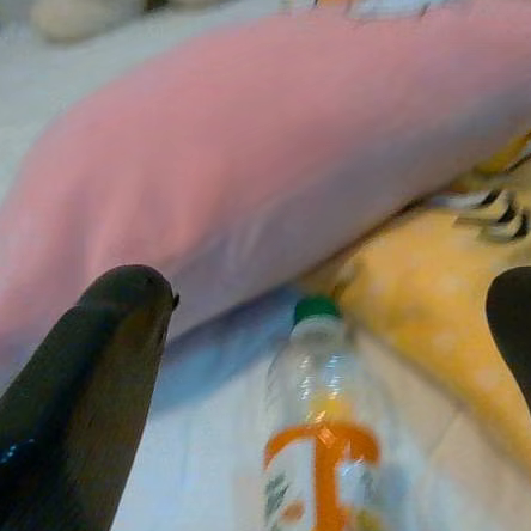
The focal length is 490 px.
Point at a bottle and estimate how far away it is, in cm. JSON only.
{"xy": [322, 451], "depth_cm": 22.1}
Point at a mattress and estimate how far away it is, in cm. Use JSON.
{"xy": [183, 492], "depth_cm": 25.7}
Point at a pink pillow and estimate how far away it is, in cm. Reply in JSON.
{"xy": [250, 151], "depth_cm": 24.9}
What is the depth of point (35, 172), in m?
0.27
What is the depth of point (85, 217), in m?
0.24
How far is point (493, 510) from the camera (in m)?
0.22
